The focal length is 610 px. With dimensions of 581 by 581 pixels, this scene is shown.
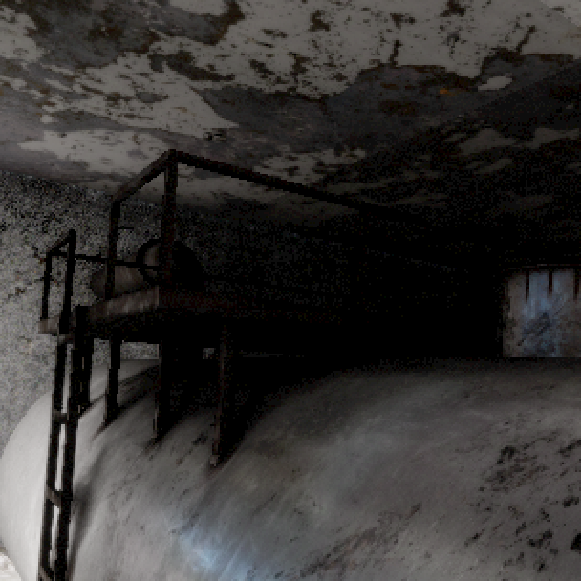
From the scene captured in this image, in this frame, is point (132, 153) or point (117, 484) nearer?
point (117, 484)

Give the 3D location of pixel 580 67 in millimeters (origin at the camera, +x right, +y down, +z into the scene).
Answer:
(3018, -2281, 6182)

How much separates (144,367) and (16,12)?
3.70m

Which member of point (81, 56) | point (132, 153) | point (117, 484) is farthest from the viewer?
point (132, 153)

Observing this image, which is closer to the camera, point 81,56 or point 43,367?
point 81,56

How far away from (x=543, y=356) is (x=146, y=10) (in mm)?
5107

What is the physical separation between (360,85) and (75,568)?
18.3 feet

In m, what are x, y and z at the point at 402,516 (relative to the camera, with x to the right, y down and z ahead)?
(0.40, 0.81, 2.08)

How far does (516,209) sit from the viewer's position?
11007 millimetres

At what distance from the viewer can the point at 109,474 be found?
4.65 metres

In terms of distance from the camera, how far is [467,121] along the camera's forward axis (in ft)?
25.3

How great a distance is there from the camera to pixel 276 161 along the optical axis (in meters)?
9.85

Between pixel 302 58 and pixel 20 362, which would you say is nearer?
pixel 302 58

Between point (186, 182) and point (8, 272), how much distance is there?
3.44 metres

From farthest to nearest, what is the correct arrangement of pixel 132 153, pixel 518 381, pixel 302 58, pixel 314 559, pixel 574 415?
1. pixel 132 153
2. pixel 302 58
3. pixel 518 381
4. pixel 314 559
5. pixel 574 415

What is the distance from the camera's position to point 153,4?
613 cm

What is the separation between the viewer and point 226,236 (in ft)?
44.5

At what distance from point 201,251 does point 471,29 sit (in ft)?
27.5

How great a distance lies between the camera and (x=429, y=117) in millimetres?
7723

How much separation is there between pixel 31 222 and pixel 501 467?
36.9 ft

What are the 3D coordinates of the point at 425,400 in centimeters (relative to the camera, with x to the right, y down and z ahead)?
(63, 51, 273)

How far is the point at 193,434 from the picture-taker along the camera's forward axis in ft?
13.3

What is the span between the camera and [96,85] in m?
7.93
